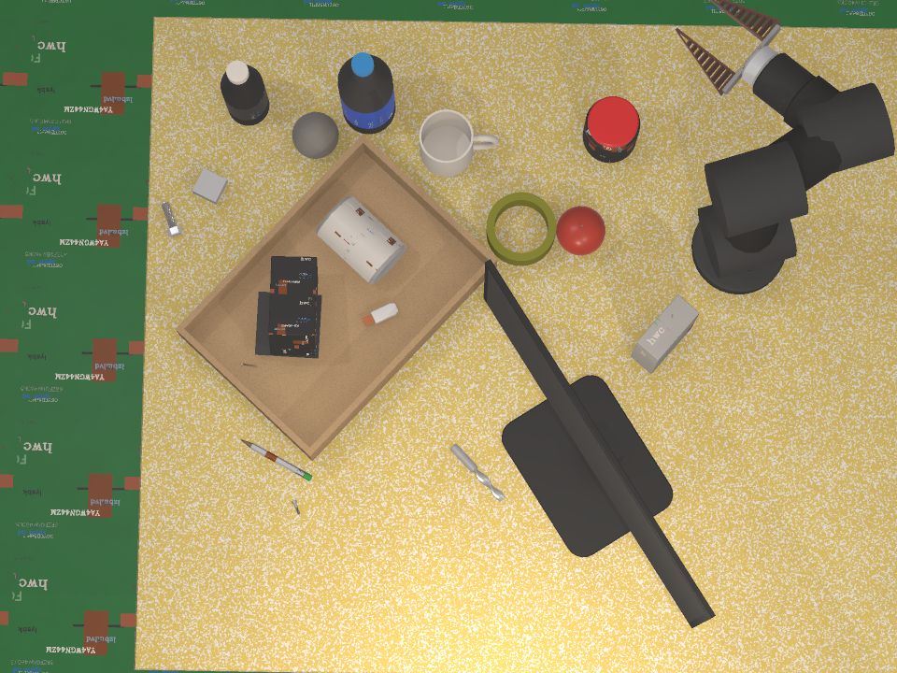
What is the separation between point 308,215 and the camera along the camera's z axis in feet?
14.825

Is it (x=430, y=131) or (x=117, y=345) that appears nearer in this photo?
(x=430, y=131)

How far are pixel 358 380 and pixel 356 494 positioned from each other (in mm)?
160

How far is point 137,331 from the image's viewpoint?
539.2 centimetres

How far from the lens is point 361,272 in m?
4.457

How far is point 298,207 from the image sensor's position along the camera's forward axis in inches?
175.09

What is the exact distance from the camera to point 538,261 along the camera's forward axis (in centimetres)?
451.2

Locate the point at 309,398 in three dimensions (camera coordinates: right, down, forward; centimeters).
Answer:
(-19.6, 8.8, 448.5)

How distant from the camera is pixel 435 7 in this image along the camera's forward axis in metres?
5.461

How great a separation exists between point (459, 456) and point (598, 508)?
20.9 centimetres

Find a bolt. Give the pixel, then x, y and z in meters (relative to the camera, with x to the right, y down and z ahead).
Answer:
[171,221], at (-0.394, -0.164, 4.507)

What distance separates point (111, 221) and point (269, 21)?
3.118ft

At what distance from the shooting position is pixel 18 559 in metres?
5.343

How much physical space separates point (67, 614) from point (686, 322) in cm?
147.3

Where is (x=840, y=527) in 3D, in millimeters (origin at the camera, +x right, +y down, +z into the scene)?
(551, 269, 4461)

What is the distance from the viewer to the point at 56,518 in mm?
5352

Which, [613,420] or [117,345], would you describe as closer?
[613,420]

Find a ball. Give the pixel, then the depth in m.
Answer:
(315, 135), 4.469 m
